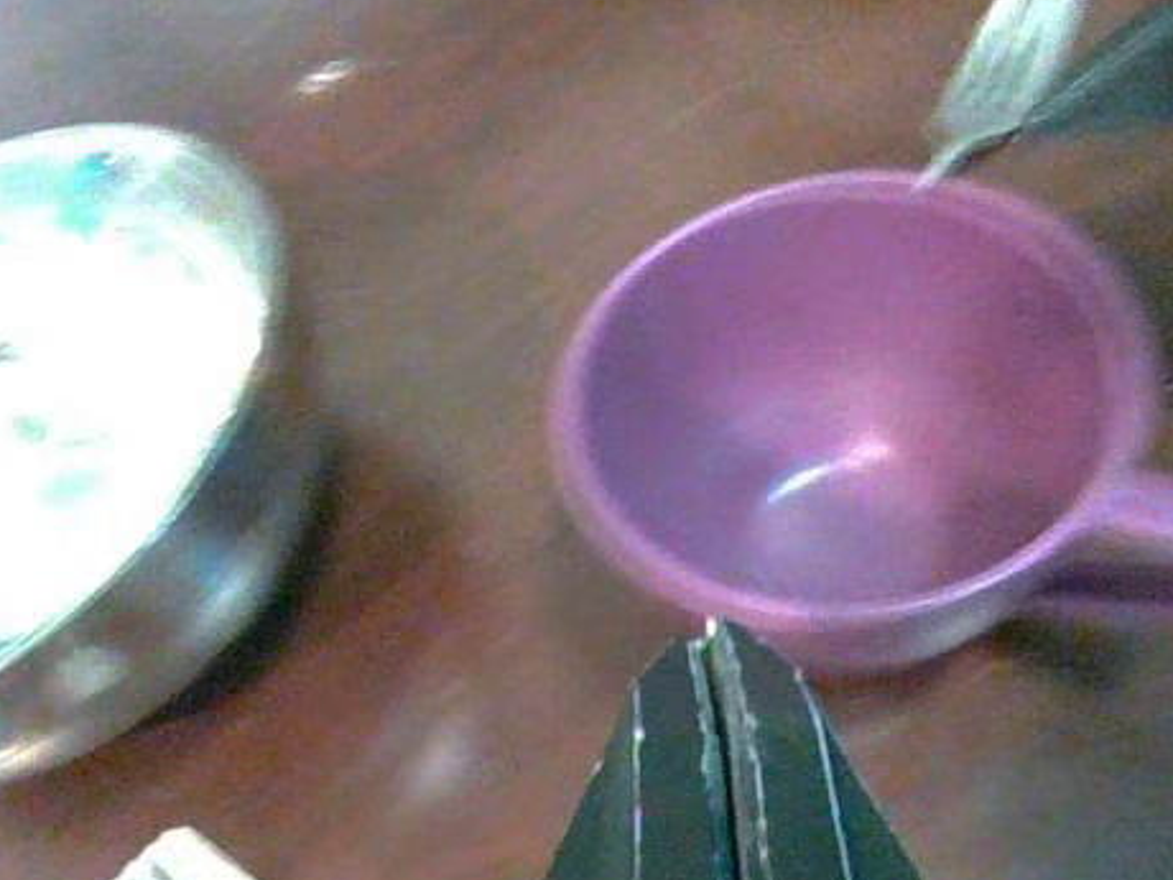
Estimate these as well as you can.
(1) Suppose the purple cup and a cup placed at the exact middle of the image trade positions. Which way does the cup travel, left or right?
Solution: Right
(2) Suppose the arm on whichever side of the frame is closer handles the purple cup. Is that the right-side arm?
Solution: Yes
